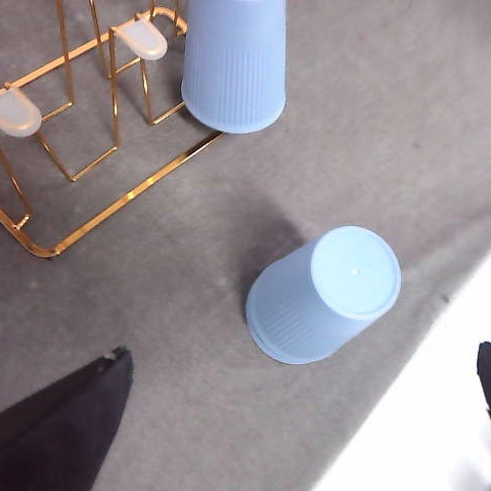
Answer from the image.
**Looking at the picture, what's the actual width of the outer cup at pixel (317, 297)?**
65 millimetres

